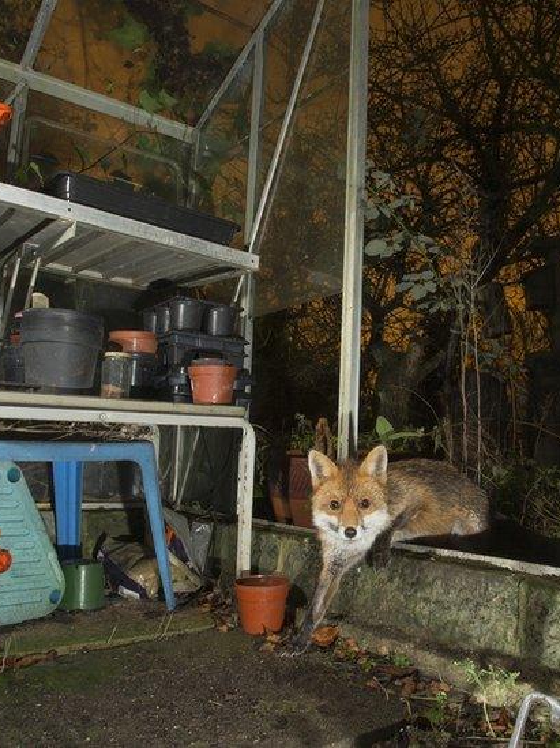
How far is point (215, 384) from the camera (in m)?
2.96
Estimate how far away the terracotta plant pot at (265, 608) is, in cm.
254.9
